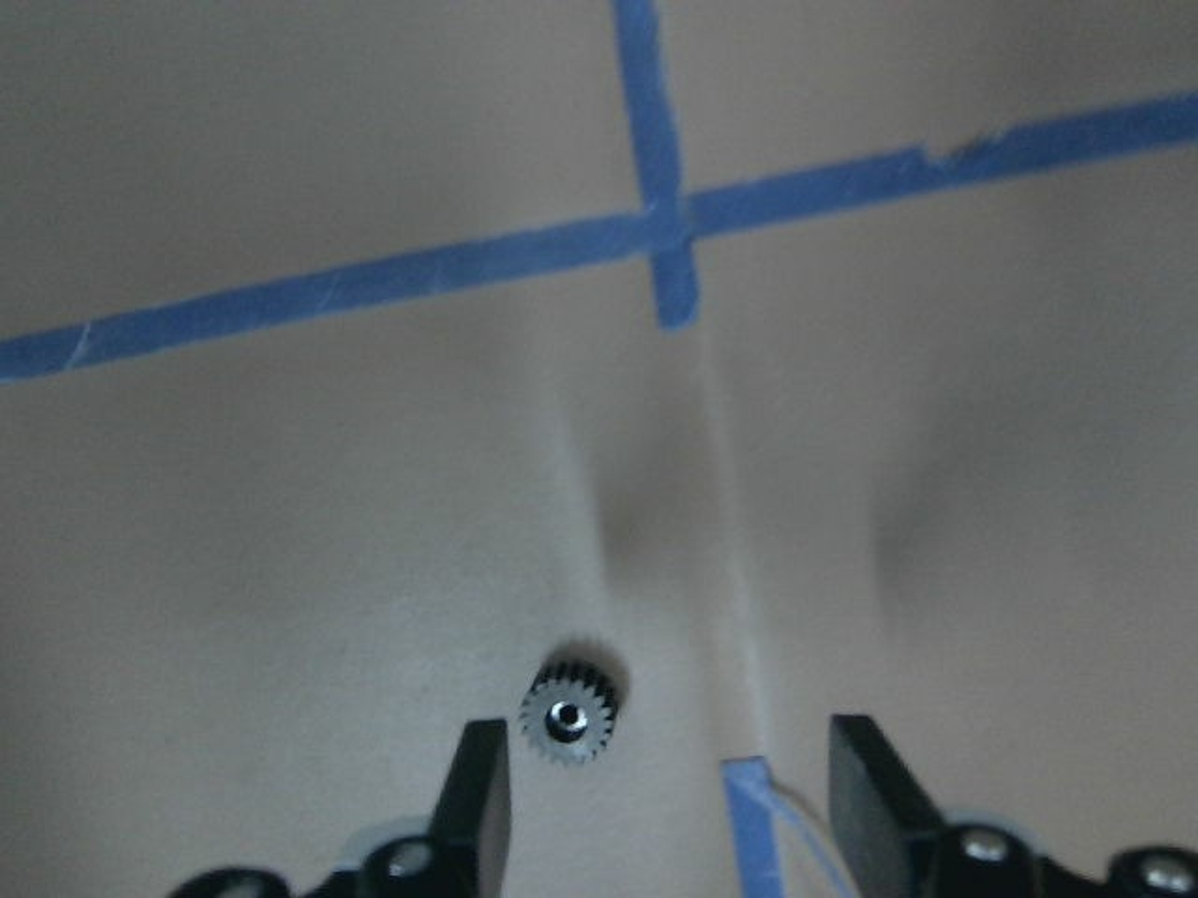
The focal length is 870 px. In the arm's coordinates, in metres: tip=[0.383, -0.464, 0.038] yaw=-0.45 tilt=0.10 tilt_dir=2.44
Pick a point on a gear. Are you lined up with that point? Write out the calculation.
Gear: pixel (568, 717)
Going straight down, the gripper lands at: (672, 673)
Error right in the picture: about -0.026 m
Error up in the picture: about -0.010 m
Picture right, in the arm's axes = (cos(yaw), sin(yaw)) = (cos(-0.45), sin(-0.45)) = (0.900, -0.435)
Picture up, in the arm's axes = (-sin(yaw), cos(yaw)) = (0.435, 0.900)
Move = error right * picture right + error up * picture up = -0.026 * (0.900, -0.435) + (-0.010) * (0.435, 0.900) = (-0.028, 0.002) m
New position = tip + move = (0.383, -0.464) + (-0.028, 0.002) = (0.355, -0.462) m
Distance to move = sqrt((-0.028)^2 + 0.002^2) = 0.028 m
Lined up (within 0.02 m)? 0.028 >= 0.02, so no
